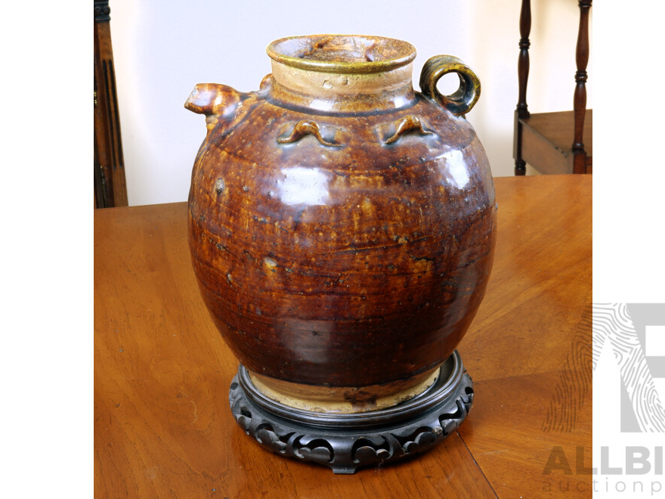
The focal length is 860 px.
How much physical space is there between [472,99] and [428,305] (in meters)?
0.24

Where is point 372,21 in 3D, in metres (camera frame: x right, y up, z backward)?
(0.11, 0.60, -2.26)

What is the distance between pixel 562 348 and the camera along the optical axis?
3.78ft

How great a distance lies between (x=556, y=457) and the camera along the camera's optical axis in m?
0.94

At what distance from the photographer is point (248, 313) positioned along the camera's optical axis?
0.86 metres

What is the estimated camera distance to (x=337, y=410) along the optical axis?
939mm

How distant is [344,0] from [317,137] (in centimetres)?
148

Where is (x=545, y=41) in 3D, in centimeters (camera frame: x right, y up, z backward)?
(61, 60, -246)

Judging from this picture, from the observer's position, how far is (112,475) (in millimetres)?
914

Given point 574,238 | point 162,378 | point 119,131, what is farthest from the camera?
point 119,131

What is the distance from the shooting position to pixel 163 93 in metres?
2.15

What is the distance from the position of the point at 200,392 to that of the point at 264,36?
1303 mm

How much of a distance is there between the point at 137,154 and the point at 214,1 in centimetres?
43

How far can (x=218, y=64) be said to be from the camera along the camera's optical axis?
2.14 metres

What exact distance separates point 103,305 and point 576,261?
0.73 meters

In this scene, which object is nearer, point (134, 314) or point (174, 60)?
point (134, 314)

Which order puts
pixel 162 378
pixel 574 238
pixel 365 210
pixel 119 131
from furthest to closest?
1. pixel 119 131
2. pixel 574 238
3. pixel 162 378
4. pixel 365 210

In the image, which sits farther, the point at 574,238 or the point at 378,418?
the point at 574,238

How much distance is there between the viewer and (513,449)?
3.12ft

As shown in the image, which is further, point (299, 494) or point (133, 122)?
point (133, 122)

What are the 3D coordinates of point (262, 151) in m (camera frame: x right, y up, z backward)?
(-0.07, 0.10, -0.84)

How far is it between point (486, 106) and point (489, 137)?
0.09 m

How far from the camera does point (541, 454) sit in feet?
3.08
